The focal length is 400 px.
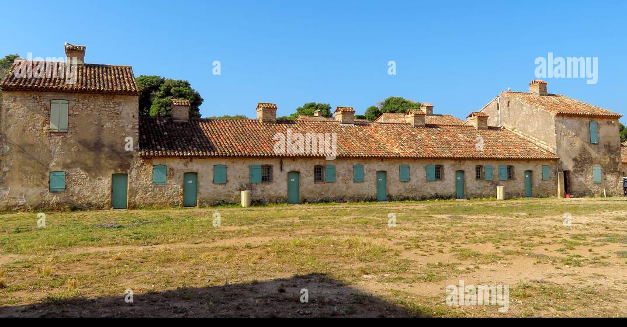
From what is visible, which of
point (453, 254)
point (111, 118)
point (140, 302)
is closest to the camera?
point (140, 302)

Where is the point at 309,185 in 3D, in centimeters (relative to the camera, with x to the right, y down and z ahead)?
(-25, 131, 2379)

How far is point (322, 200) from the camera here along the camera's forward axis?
24.0m

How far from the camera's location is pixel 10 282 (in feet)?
20.1

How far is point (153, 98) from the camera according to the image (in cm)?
4519

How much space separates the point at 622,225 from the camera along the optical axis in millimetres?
13051

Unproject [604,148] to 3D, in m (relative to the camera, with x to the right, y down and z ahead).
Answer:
(21.83, -1.15, 30.63)

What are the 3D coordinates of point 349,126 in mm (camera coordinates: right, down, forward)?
(2545, -2653, 28922)

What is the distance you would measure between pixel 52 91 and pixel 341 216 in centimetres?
1541

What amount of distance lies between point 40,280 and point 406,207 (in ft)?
58.5

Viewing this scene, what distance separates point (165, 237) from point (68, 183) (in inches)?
471

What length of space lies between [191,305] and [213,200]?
1736 cm

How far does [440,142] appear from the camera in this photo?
28345 millimetres

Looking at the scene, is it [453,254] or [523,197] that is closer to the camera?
[453,254]

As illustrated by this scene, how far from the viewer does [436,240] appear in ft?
34.0

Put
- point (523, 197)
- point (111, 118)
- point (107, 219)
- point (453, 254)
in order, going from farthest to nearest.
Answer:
point (523, 197)
point (111, 118)
point (107, 219)
point (453, 254)

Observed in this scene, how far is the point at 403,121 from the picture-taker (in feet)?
119

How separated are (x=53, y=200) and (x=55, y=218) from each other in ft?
11.4

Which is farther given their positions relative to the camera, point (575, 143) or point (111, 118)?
point (575, 143)

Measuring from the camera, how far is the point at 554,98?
108 ft

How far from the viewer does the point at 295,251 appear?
28.8 feet

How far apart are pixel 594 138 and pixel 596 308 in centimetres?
3116

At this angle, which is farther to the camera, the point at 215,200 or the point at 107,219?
the point at 215,200
